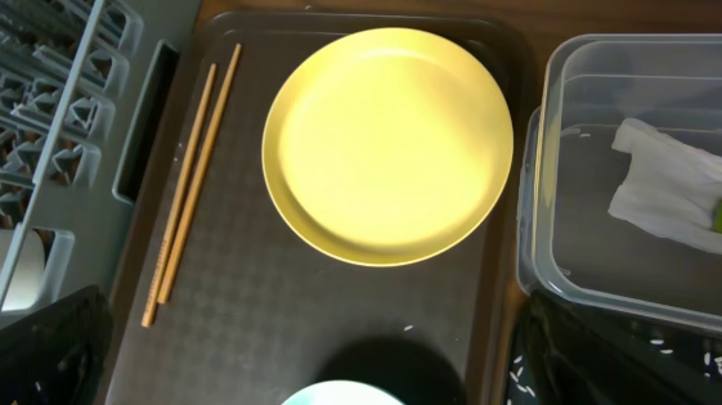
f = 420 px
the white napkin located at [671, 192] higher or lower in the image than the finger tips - Higher
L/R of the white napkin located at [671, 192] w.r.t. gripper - Right
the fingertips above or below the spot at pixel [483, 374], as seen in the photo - Above
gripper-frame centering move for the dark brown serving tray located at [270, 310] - Left by 3.3 cm and down by 16.1 cm
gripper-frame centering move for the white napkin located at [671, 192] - Right by 21.6 cm and down by 4.4 cm
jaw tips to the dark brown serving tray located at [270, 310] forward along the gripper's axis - 17.8 cm
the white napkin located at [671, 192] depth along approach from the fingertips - 15.2 cm
